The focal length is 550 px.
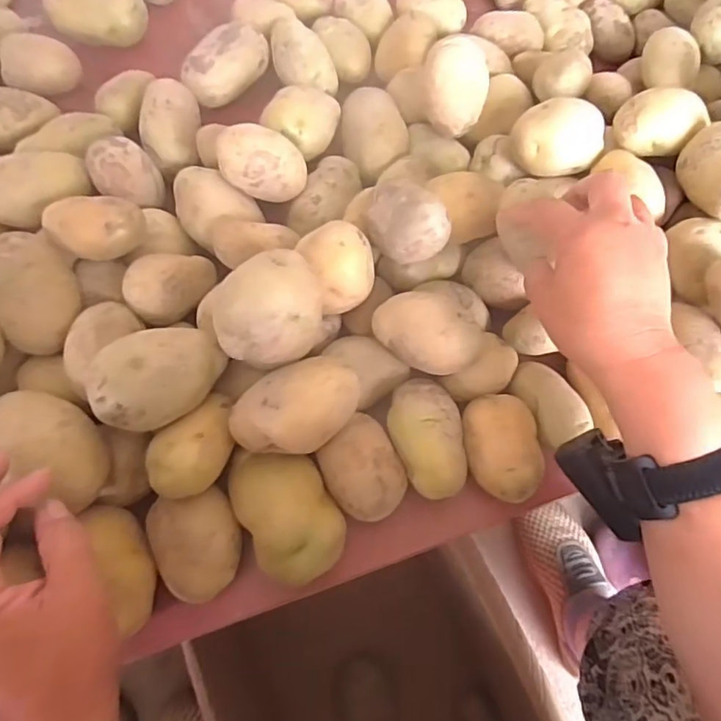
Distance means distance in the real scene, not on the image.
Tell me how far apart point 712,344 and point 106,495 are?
420 mm

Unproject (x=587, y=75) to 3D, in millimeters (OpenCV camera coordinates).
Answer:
(199, -249, 473)

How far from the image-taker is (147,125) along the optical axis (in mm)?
467

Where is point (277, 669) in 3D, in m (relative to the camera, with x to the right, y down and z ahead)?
(-0.103, 0.391, 0.689)

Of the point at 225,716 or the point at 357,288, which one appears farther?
the point at 225,716

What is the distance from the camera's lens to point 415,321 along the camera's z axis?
0.38m

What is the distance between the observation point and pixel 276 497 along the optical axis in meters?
0.35

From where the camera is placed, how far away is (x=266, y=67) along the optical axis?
0.54 m

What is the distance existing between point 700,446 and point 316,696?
0.60m

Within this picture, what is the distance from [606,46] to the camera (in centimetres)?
56.8

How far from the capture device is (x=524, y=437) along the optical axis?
1.242ft

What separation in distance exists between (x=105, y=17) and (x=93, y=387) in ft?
1.31

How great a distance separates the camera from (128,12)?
1.767ft

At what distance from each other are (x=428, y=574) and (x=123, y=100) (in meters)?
0.65

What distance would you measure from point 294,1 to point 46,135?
0.28m

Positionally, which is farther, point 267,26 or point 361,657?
point 361,657

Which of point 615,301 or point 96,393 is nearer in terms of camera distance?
point 615,301

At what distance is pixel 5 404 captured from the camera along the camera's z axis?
0.34 meters

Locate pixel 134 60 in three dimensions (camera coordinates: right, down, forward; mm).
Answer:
(-234, -312, 585)

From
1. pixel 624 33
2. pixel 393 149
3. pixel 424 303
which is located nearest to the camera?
pixel 424 303

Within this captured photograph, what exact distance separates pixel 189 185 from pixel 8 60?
0.801 feet

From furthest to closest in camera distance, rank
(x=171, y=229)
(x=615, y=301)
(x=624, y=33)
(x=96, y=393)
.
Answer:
(x=624, y=33)
(x=171, y=229)
(x=96, y=393)
(x=615, y=301)

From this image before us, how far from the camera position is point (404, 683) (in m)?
0.69
